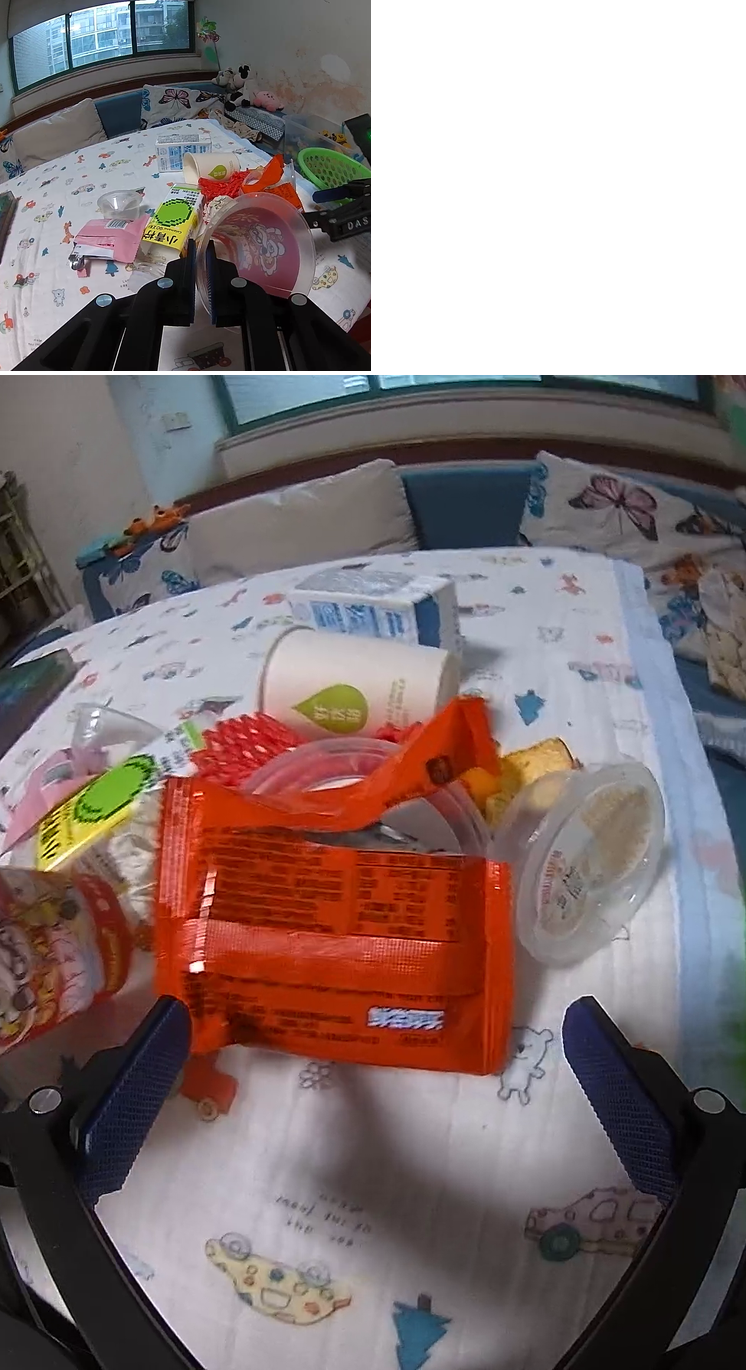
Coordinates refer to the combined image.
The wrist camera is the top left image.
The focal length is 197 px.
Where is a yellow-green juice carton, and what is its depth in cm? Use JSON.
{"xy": [173, 221], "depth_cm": 22.7}
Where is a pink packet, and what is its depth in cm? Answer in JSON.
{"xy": [112, 240], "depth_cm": 20.3}
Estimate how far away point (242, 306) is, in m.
0.067
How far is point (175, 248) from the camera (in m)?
0.199
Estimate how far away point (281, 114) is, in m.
1.128
